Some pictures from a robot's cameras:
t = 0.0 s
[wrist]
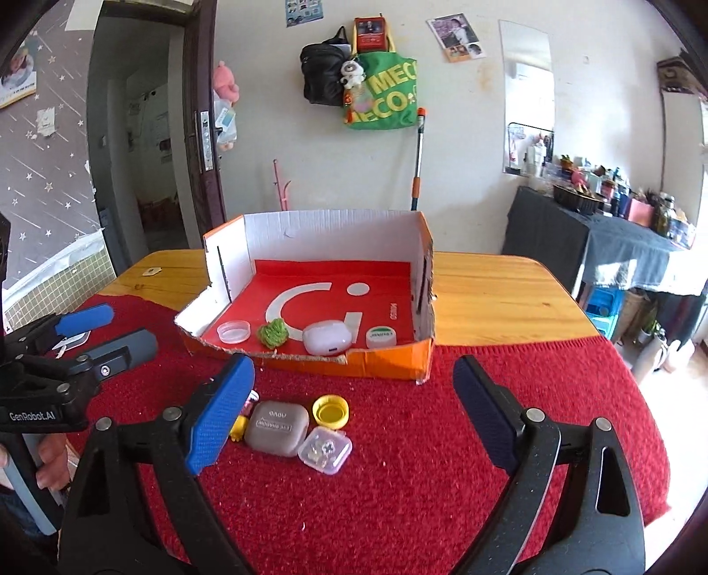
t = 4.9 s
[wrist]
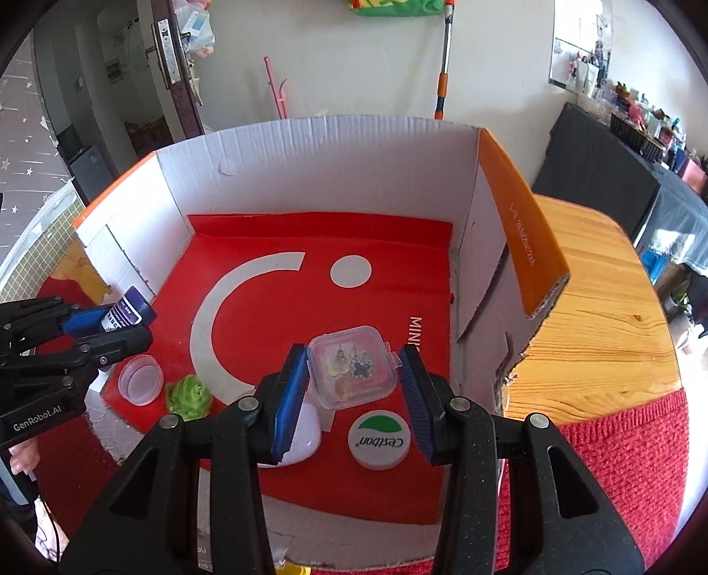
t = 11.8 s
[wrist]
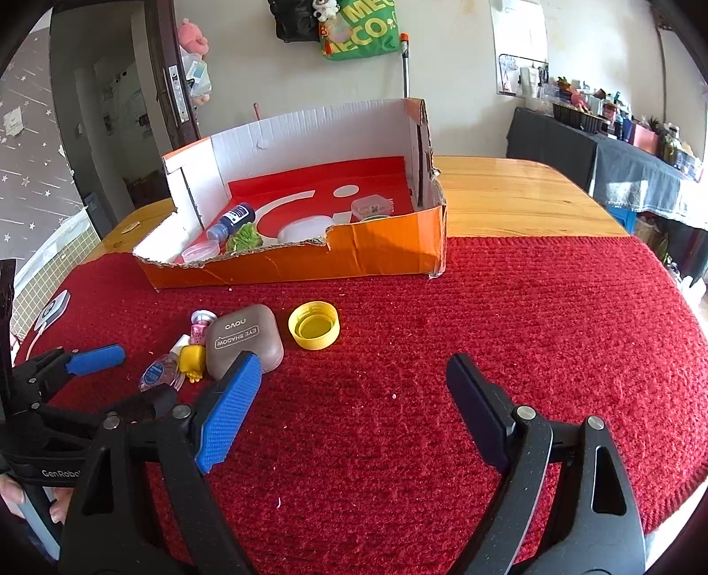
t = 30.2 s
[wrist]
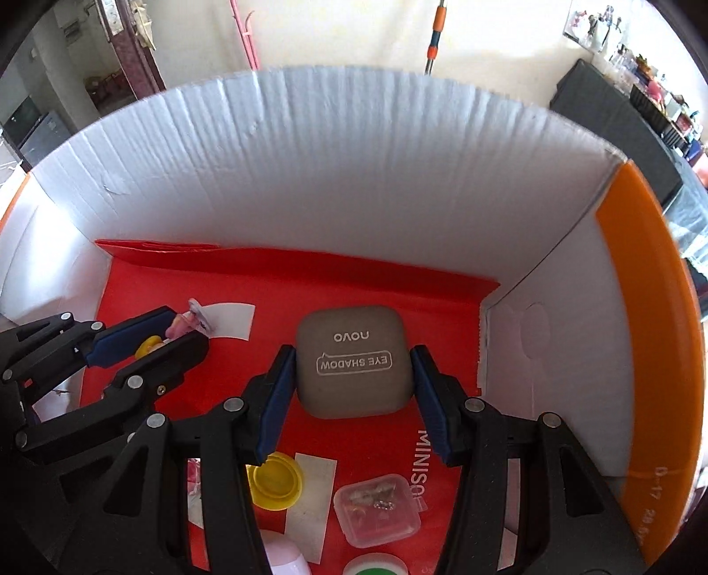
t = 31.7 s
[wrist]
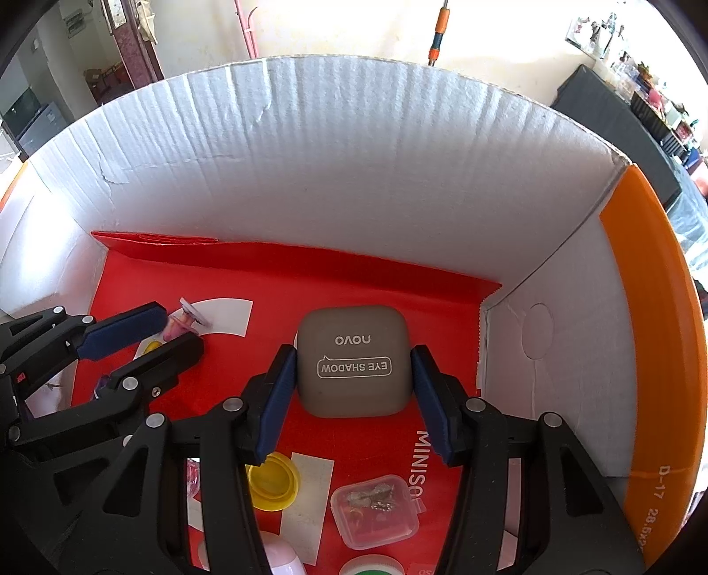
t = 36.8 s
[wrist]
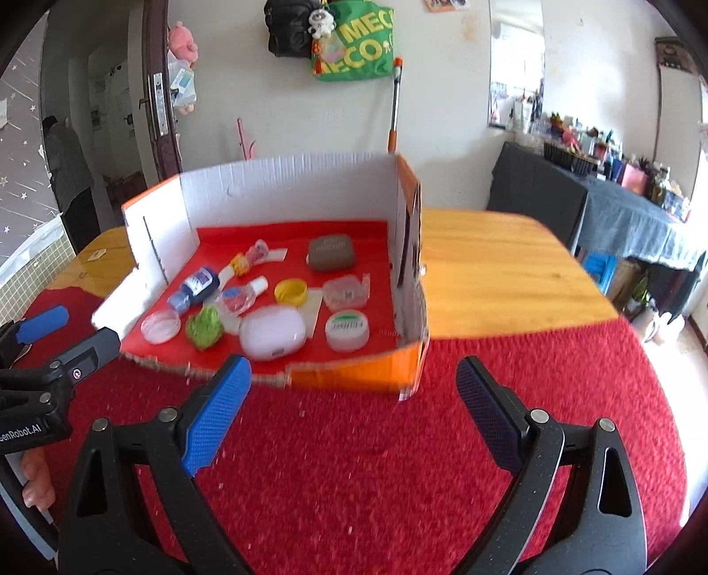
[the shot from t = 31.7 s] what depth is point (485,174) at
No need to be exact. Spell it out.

Seven centimetres

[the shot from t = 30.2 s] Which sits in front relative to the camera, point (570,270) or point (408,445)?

Point (570,270)

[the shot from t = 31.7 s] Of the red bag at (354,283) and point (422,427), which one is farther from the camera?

The red bag at (354,283)

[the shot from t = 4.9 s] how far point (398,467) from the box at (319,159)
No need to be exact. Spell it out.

Twenty-one centimetres

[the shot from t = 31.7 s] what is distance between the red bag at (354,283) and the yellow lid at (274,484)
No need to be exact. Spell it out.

Eleven centimetres

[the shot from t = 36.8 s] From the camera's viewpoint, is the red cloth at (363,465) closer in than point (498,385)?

Nope

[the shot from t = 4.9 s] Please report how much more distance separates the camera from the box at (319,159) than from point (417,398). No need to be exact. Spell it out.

Eleven centimetres

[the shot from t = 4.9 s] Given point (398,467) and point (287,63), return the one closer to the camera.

Point (398,467)

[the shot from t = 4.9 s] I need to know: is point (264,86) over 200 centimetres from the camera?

Nope

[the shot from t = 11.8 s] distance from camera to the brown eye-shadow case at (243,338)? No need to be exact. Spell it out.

Fifteen centimetres

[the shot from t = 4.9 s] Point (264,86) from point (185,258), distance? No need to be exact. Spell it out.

One hundred twenty centimetres

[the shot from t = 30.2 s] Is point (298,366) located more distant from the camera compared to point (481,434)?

Yep

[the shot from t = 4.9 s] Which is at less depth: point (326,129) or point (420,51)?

Point (326,129)

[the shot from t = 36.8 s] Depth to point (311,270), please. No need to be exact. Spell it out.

Twenty-nine centimetres

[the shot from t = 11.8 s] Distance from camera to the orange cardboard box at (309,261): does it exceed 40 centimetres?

Nope

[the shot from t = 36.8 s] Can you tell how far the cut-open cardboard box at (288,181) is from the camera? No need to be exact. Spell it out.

Thirty centimetres

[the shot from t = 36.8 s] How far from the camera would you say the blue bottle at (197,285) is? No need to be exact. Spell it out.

Twenty-four centimetres

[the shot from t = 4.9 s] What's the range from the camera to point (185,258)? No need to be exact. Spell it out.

Twenty-five centimetres

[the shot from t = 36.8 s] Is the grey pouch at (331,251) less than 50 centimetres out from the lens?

Yep

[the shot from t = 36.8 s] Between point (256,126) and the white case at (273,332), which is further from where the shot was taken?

Point (256,126)

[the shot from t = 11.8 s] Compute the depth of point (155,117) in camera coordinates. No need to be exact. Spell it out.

One hundred nineteen centimetres

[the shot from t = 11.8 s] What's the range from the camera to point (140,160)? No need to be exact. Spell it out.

Three hundred twenty-four centimetres

